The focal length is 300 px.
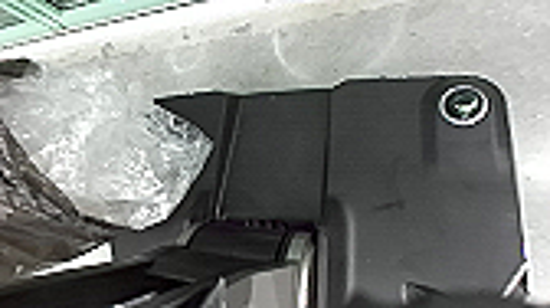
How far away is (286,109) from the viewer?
0.54 m

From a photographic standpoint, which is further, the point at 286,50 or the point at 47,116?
the point at 286,50

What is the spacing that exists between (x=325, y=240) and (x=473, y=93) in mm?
273

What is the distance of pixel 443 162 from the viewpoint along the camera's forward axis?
39.0cm

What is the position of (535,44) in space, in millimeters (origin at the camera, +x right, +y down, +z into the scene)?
(534, -225, 603)

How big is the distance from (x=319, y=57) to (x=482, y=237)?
1.803 ft

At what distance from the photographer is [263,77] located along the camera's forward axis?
0.81 metres

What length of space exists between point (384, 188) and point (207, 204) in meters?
0.28

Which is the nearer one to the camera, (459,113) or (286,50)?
(459,113)

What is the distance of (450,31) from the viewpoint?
663 millimetres

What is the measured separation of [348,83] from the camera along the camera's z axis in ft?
1.49

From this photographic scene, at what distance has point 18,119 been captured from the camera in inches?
12.09

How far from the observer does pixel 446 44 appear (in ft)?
2.17

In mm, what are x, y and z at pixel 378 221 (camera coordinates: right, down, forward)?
(138, 89, 394)

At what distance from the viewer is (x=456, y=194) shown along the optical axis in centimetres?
37.9

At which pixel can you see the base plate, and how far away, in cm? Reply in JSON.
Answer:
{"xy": [394, 165], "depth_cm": 40.8}

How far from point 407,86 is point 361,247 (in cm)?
23.6

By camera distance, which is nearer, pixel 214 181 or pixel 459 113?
pixel 459 113
